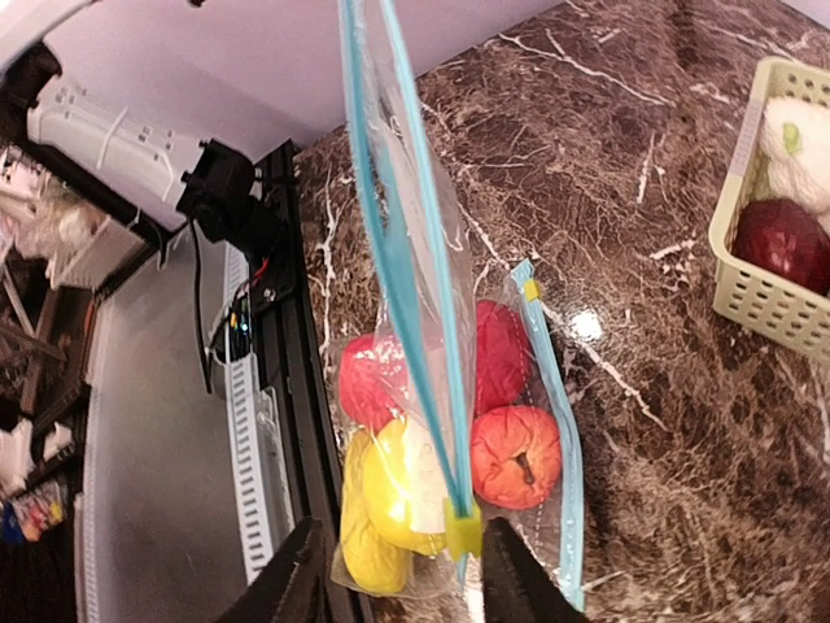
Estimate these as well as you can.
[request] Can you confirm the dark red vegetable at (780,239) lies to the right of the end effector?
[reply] yes
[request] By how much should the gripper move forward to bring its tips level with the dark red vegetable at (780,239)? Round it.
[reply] About 0.13 m along the axis.
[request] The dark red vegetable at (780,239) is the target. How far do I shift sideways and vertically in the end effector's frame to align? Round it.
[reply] Shift 0.22 m to the right and 0.04 m up.
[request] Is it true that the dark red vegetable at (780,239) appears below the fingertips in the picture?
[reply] No.
